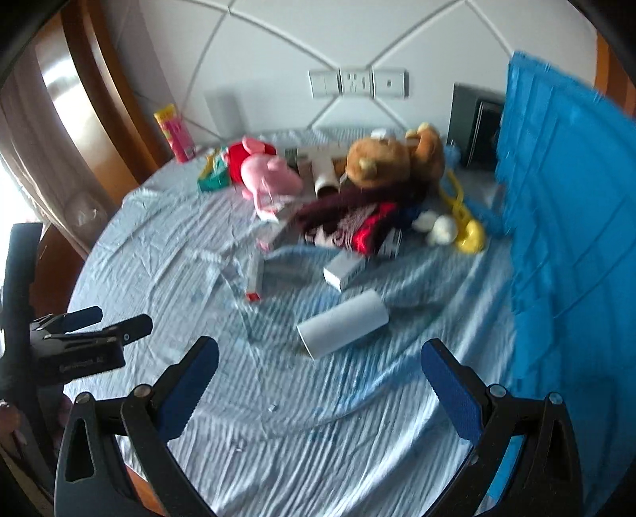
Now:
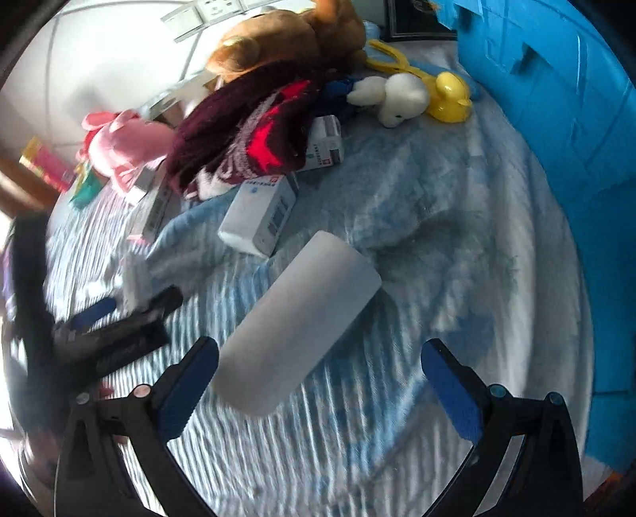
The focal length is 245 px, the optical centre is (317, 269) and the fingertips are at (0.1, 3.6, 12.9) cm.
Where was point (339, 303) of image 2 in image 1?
[364, 324]
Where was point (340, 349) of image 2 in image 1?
[357, 345]
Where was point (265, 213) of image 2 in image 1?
[349, 270]
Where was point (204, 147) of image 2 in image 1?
[325, 215]
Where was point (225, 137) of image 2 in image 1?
[340, 213]
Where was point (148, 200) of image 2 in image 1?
[278, 225]
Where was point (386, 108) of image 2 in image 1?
[430, 235]
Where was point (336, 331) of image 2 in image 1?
[356, 336]
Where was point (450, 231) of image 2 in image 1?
[432, 312]
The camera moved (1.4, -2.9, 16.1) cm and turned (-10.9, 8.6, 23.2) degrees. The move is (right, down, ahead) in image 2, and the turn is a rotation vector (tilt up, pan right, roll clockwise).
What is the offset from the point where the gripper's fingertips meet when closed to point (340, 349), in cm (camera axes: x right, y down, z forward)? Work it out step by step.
Match in image 1: (357, 345)
Lens distortion: small
With the camera's turn undone = (357, 345) rotated by (10.9, -8.6, -23.2) degrees = (336, 283)
Parallax in y = 283 - 349 = -66 px
Pixels from centre = 283 - 269 = 14 px
Depth = (focal length × move down - pixels from centre × move ahead) / parallax = (245 × (-2.9) - 14 × 16.1) / (-66) = (-710.5 - 225.4) / (-66) = -935.9 / (-66) = 14.2 cm
Right of the camera ≈ 1.4 cm
Down from the camera ≈ 4.9 cm
Offset = (right, down, depth) - fingertips = (1.4, 4.9, 14.2) - (0.1, 3.6, 12.9) = (1.3, 1.3, 1.3) cm
Between the fingers? maybe
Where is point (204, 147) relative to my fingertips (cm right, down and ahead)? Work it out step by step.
Match in image 1: (325, 215)
Lens distortion: too large to triangulate
Depth ≈ 18.1 cm
Right of the camera ≈ -10.1 cm
Down from the camera ≈ -10.8 cm
Offset = (right, down, depth) - fingertips = (-10.1, -10.8, 18.1) - (0.1, 3.6, 12.9) = (-10.2, -14.4, 5.2) cm
Between the fingers? no
